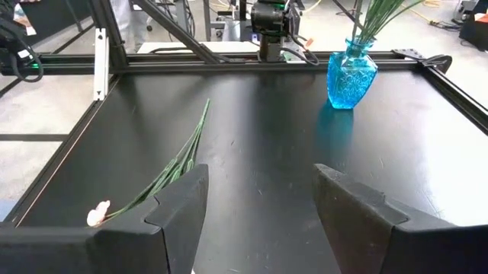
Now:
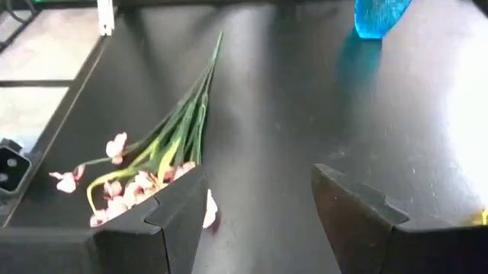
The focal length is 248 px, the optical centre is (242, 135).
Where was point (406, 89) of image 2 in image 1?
[378, 155]
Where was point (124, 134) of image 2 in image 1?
[108, 202]
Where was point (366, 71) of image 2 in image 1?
[341, 138]
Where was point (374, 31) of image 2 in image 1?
[345, 103]
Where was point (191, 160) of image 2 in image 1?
hidden
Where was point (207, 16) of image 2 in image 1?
[196, 84]
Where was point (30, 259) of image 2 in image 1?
on the gripper
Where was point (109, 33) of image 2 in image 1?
[102, 99]
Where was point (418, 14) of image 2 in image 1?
[382, 87]
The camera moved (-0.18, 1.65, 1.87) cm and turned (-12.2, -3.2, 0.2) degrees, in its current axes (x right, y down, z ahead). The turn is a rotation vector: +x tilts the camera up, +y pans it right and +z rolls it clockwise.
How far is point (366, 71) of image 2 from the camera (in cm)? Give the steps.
Match in image 1: (341, 138)
Lens distortion: small
Corrected for the turn = (341, 138) rotated by (12.2, 3.2, -0.2) degrees = (360, 84)
Parallax in y = 84 - 71 = 13 px
Pixels from centre = 84 - 135 = -51 px
Depth = (focal length * move down - pixels from centre * move ahead) / parallax = (248 * 1.65 - (-51) * 1.87) / 13 = (409.2 - (-95.37)) / 13 = 504.57 / 13 = 38.8 cm
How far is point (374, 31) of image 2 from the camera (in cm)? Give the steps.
Match in image 1: (345, 103)
Lens distortion: small
Corrected for the turn = (345, 103) rotated by (12.2, 3.2, -0.2) degrees = (368, 45)
Parallax in y = 45 - 31 = 14 px
Pixels from centre = 45 - 135 = -90 px
Depth = (focal length * move down - pixels from centre * move ahead) / parallax = (248 * 1.65 - (-90) * 1.87) / 14 = (409.2 - (-168.3)) / 14 = 577.5 / 14 = 41.2 cm
